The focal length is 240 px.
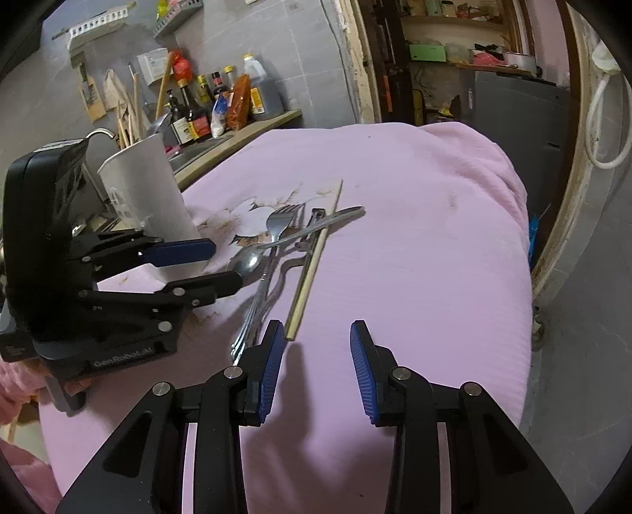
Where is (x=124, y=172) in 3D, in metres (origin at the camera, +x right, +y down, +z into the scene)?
(-0.141, -0.068, 0.130)

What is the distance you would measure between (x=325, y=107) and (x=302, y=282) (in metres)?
0.710

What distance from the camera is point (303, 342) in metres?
0.140

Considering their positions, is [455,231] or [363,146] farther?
[363,146]

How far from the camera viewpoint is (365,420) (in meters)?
0.100

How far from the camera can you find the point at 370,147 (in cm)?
30.0

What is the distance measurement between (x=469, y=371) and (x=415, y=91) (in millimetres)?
1696

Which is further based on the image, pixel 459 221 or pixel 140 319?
pixel 459 221

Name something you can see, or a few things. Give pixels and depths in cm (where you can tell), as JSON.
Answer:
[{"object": "spoon", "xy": [247, 260], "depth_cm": 19.7}, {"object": "fork", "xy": [283, 221], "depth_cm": 20.8}, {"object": "sink tap", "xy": [100, 130]}, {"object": "holder", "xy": [145, 189], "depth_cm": 14.9}]

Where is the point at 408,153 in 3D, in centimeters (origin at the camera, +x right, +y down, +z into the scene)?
(11.8, -13.8, 26.6)

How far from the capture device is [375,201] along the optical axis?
221 millimetres

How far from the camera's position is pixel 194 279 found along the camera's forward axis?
0.138 metres

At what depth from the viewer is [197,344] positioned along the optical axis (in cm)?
15.6

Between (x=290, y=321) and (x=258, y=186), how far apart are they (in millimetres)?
209

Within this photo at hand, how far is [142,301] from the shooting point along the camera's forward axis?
105 millimetres

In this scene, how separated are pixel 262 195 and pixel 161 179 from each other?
0.134 meters

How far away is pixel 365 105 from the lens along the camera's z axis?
606 millimetres
